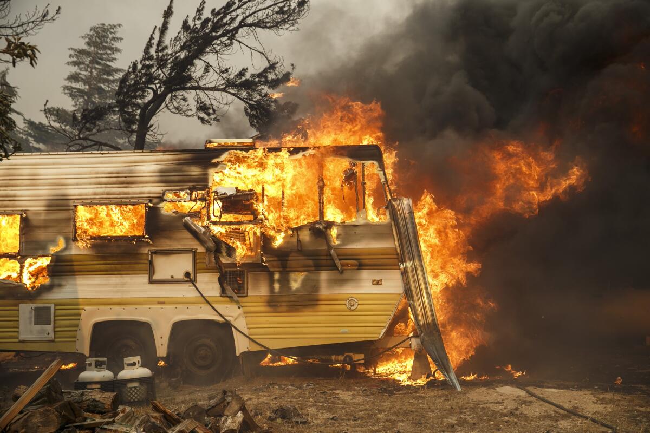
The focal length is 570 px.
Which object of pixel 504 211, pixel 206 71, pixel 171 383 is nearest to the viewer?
pixel 171 383

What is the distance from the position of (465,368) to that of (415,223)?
11.4 ft

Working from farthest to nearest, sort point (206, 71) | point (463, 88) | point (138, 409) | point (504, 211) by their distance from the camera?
point (206, 71) → point (463, 88) → point (504, 211) → point (138, 409)

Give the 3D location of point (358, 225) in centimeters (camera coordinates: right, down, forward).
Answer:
(56, 15, 955)

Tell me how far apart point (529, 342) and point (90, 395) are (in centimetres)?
971

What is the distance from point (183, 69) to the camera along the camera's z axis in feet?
56.8

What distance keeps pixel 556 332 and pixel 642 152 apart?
4.67 meters

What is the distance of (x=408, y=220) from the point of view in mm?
9438

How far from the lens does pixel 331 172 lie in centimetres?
982

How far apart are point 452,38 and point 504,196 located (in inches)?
274

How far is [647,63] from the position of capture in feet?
41.3

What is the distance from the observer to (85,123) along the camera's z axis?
17.6 meters

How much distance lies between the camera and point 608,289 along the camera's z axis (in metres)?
14.4

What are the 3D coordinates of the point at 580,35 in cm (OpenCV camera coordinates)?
(600, -426, 1341)

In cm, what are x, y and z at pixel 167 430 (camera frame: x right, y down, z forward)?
(-171, 233, 622)

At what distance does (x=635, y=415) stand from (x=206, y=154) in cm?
752

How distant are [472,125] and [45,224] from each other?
9844 mm

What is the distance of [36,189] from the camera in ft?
32.9

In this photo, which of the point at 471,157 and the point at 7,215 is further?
the point at 471,157

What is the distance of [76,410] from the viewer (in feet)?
20.1

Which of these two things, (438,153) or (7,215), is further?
(438,153)

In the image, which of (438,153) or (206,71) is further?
(206,71)

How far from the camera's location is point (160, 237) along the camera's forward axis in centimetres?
978
